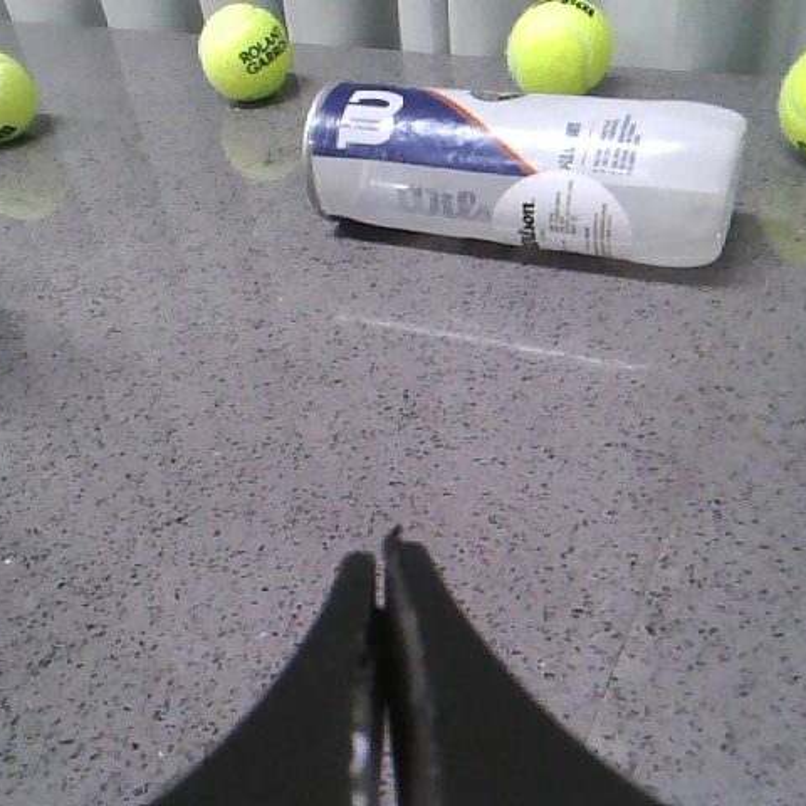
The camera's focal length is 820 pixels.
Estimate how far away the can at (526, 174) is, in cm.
39.1
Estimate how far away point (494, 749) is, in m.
0.068
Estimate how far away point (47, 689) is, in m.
0.270
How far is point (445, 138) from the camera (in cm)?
39.8
